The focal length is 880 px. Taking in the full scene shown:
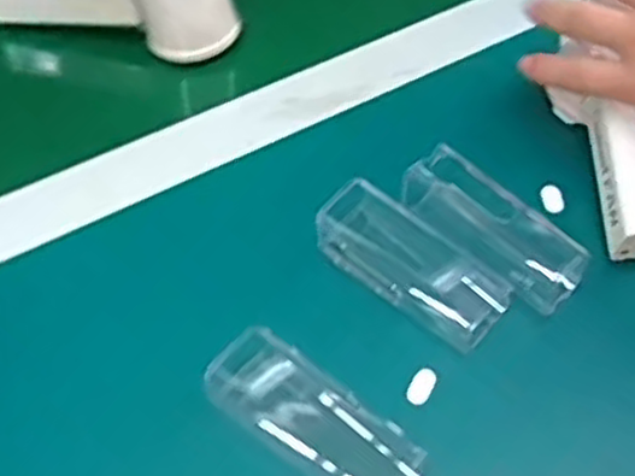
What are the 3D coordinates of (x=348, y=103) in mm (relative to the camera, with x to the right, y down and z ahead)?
(20, -81, 533)

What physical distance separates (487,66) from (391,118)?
2.70 inches

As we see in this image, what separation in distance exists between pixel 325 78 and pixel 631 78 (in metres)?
0.19

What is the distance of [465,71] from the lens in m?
0.53

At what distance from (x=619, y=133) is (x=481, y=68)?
0.10 meters

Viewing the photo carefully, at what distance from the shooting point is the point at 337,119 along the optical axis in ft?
1.71

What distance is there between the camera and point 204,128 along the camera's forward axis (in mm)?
528

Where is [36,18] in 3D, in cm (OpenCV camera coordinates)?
(-17.3, -13.6, 57.3)

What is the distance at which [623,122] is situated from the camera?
1.506ft

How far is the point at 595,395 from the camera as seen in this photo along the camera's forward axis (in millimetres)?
485

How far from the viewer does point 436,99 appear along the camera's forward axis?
518mm

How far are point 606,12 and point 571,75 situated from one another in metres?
0.04

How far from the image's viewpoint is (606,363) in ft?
1.62

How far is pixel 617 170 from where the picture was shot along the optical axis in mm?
455

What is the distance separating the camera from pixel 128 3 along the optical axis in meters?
0.54

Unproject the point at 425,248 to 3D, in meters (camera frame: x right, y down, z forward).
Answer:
(0.057, 0.006, 0.456)
